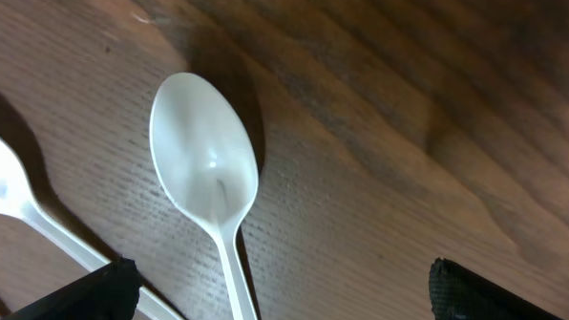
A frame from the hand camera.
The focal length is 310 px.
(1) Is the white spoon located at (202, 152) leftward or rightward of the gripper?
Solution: Left.
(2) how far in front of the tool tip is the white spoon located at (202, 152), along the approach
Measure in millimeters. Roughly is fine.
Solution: 37 mm.
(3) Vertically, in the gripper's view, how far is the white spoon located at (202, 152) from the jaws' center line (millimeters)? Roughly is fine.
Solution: Up 26 mm.
